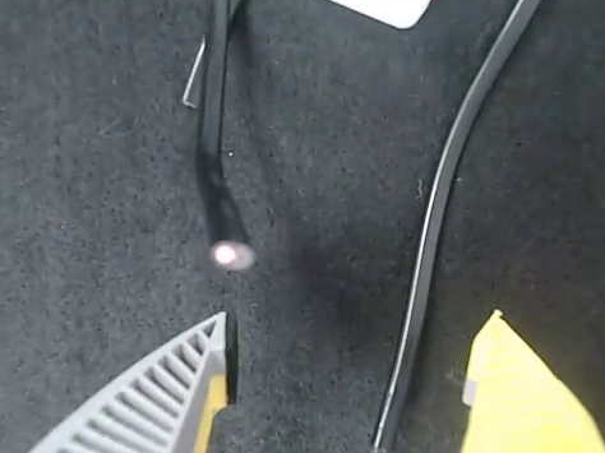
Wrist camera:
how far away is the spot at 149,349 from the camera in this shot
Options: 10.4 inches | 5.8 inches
5.8 inches
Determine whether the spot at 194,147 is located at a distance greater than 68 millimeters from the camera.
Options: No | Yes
Yes
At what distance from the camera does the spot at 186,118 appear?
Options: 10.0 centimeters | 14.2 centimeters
14.2 centimeters
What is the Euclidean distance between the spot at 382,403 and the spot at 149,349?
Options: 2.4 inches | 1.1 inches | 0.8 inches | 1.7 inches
2.4 inches
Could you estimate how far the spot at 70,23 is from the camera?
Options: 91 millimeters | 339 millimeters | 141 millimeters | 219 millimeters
141 millimeters
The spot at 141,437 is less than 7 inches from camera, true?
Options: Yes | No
Yes
